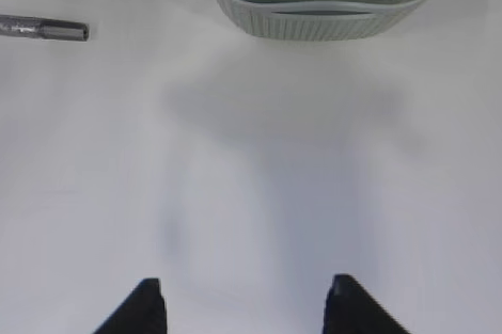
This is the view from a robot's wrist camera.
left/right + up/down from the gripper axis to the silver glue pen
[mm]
175 millimetres left / 16 millimetres up
